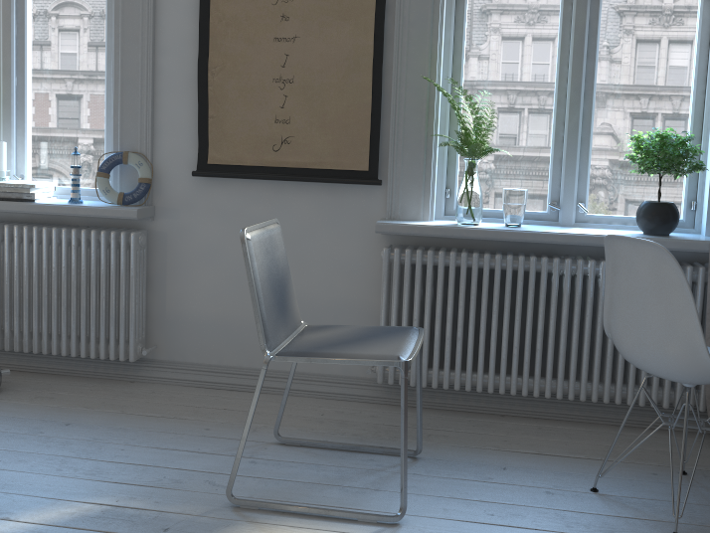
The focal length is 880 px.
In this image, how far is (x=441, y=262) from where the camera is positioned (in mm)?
3398

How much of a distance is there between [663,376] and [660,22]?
1.55 meters

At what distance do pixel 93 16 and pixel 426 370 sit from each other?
207cm

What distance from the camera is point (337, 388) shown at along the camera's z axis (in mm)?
3654

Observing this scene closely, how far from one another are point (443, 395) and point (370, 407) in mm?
303

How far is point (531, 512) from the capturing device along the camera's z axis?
8.56ft

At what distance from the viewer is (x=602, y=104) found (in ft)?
11.4

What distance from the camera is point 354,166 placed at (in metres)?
3.51

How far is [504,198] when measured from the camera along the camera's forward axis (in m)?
3.39

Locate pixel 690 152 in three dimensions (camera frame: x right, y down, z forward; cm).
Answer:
(130, -44, 343)

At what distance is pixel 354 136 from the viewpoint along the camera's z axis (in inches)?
138

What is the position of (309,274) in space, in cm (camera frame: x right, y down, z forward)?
(-19, 3, 364)

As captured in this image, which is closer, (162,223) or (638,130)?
(638,130)

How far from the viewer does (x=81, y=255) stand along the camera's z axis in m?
3.69

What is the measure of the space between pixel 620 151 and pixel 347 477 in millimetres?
1699

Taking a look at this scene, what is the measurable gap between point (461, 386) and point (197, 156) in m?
1.44

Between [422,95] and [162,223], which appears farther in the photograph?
[162,223]

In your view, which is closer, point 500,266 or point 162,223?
point 500,266

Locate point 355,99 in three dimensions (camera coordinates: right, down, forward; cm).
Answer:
(0, -66, 347)

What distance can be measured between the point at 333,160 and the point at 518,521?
1.61 meters

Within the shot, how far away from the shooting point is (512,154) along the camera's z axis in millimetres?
3563
